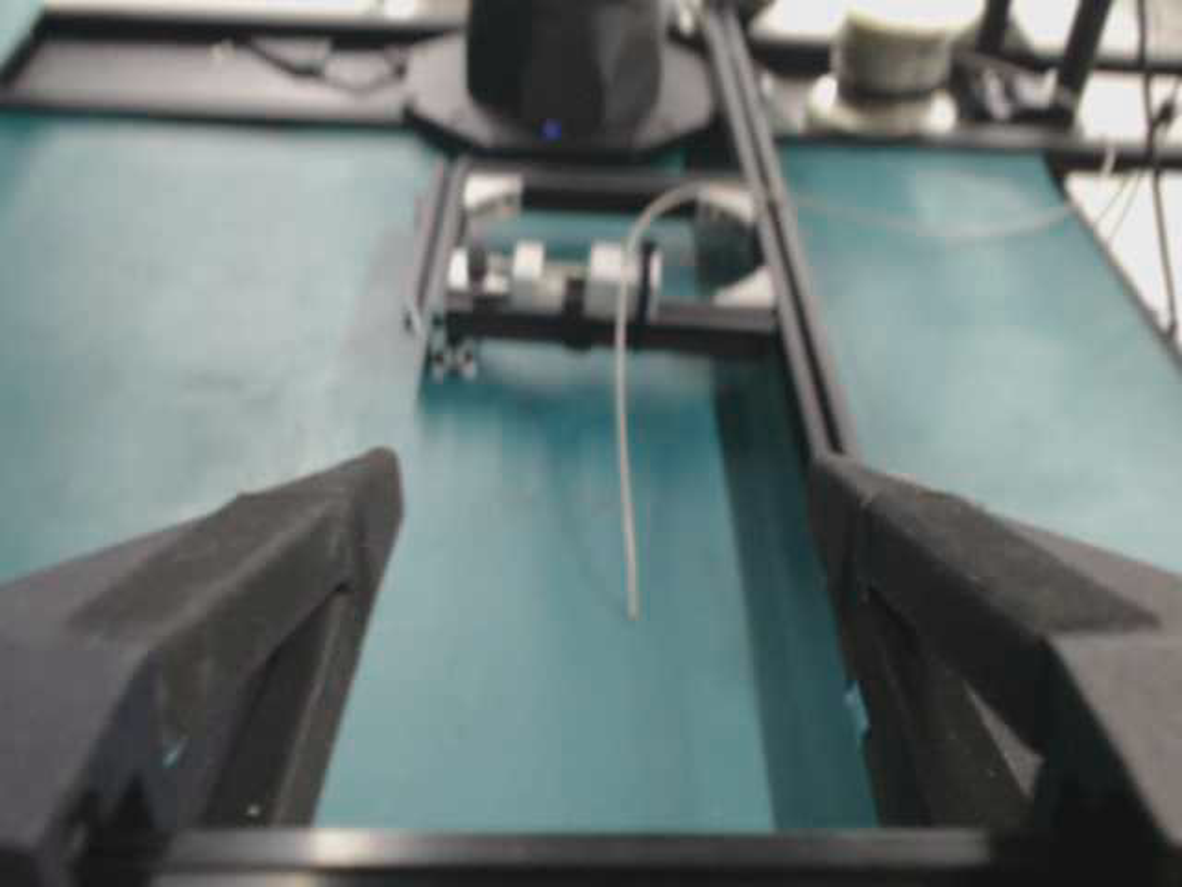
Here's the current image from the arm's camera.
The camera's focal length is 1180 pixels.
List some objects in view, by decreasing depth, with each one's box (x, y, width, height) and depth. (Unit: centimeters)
1. black metal frame: [0, 15, 434, 113], 77.2 cm
2. white cylindrical object: [833, 0, 151, 96], 70.2 cm
3. white cable: [794, 144, 323, 102], 68.8 cm
4. white cable: [615, 181, 94, 440], 59.8 cm
5. black metal frame: [416, 161, 362, 196], 52.1 cm
6. white cylindrical object: [584, 242, 55, 78], 49.9 cm

